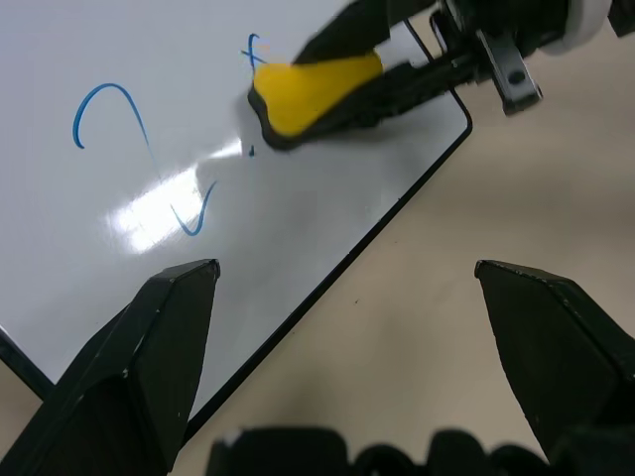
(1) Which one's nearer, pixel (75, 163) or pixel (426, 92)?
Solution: pixel (75, 163)
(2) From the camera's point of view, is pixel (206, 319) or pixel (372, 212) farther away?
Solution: pixel (372, 212)
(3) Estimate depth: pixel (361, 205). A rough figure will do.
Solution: 21 cm
